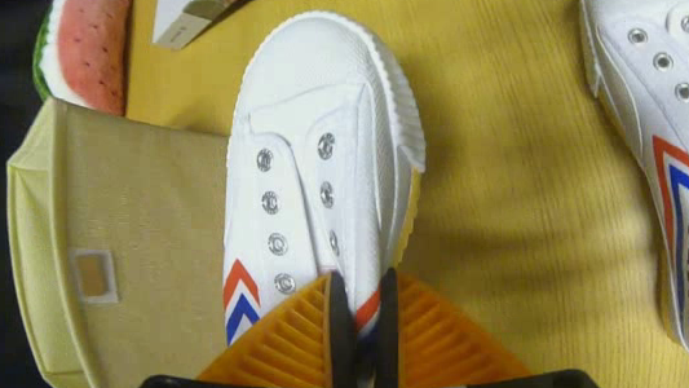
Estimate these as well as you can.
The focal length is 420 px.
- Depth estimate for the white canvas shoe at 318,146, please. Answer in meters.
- Looks like 0.153 meters.
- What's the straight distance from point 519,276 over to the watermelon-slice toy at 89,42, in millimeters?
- approx 579 millimeters
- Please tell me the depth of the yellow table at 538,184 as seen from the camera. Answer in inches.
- I'd say 8.8 inches.
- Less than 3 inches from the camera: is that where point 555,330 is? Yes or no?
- No
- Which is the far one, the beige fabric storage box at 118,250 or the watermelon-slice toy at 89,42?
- The watermelon-slice toy is more distant.
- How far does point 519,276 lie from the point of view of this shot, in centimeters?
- It's 22.9 centimeters away.
